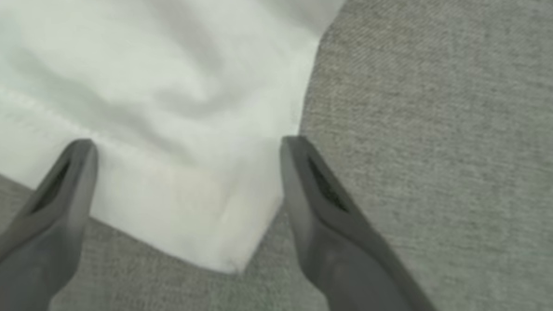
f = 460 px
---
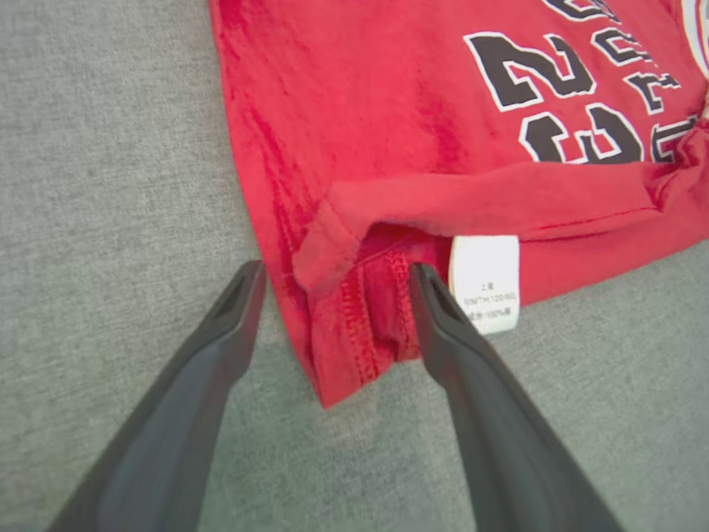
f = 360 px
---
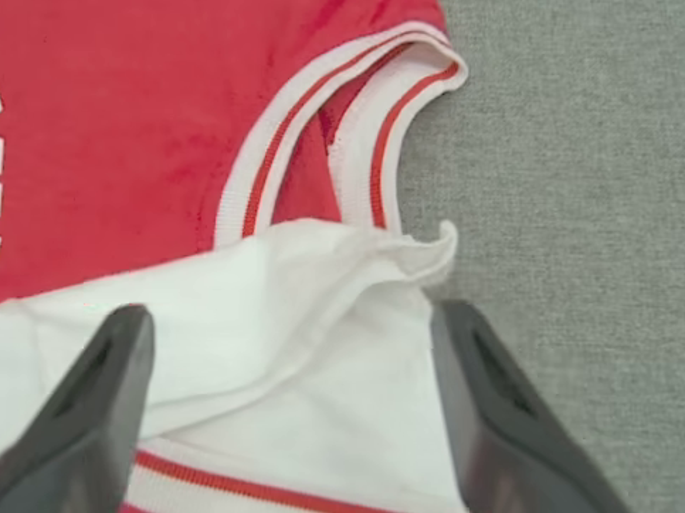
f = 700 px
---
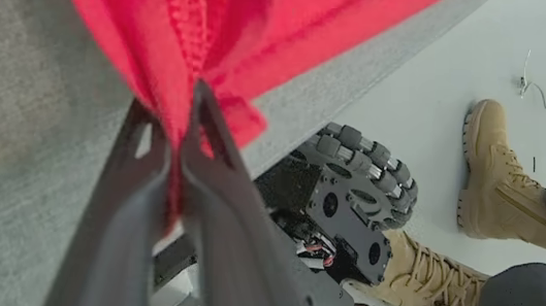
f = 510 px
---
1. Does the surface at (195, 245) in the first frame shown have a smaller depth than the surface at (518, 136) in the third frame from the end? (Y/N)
Y
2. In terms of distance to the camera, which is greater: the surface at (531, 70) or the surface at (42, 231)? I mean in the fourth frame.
the surface at (531, 70)
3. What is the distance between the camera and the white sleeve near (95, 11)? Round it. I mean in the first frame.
0.10 meters
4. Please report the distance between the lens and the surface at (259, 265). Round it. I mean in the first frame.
0.11 meters
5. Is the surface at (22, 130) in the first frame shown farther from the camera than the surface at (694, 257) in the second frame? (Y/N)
N
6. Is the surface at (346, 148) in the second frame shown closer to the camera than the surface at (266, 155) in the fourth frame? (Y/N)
Y
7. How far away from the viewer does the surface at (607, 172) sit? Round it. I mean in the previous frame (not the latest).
0.22 meters
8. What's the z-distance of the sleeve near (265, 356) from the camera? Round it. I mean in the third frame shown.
0.16 meters
